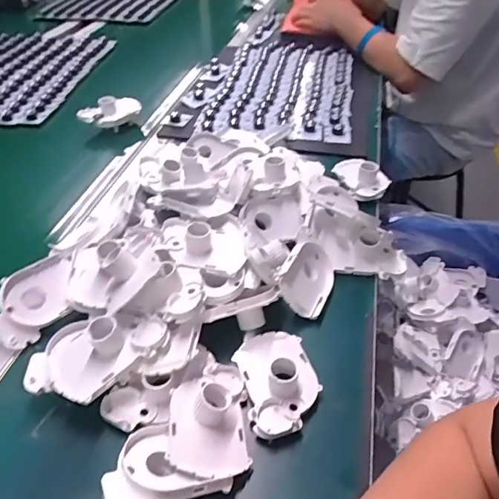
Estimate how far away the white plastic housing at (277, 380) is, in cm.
42.3
